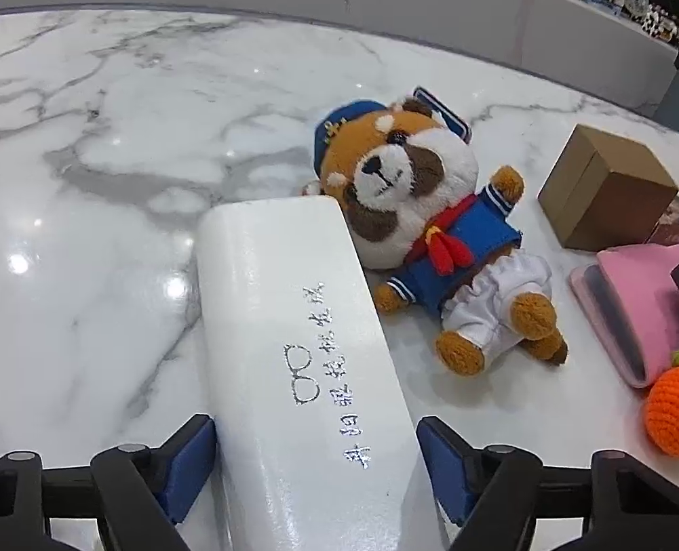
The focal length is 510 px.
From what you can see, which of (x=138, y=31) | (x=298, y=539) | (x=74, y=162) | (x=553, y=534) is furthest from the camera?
(x=138, y=31)

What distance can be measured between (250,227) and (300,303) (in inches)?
1.43

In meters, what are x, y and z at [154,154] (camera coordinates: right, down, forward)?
(-0.099, -0.066, 0.256)

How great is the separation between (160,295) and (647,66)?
6.168 ft

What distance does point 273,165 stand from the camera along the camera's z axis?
0.875 ft

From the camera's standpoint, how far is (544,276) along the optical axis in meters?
0.180

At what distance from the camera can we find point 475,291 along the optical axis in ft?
0.599

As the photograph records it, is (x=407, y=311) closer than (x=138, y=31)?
Yes

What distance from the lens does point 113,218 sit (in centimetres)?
22.1

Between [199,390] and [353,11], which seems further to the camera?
[353,11]

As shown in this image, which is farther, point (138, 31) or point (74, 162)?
point (138, 31)

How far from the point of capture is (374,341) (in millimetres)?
152

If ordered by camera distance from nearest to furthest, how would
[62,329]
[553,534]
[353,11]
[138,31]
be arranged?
[553,534] < [62,329] < [138,31] < [353,11]

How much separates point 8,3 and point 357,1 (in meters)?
1.197

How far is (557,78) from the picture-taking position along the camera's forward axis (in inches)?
60.88

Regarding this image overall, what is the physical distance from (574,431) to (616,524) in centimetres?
14.5

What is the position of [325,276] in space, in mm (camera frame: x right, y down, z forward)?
(-4, 0, 165)

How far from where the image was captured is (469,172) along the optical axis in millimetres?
193

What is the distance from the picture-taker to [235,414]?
13.5cm

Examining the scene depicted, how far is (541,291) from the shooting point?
0.174 metres

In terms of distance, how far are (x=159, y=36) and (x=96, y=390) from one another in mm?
309

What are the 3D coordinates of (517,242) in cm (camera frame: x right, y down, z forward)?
(7.0, -1.3, 19.0)

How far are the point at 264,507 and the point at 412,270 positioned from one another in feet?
0.362
